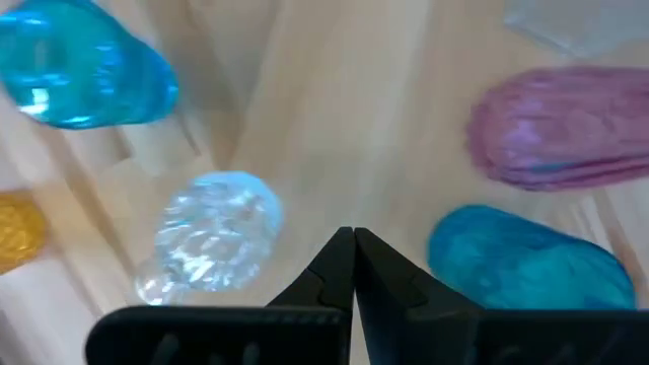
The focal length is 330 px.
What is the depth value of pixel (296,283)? 2.7 inches.
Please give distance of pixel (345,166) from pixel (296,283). 5.8 inches.
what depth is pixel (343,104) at 8.1 inches.
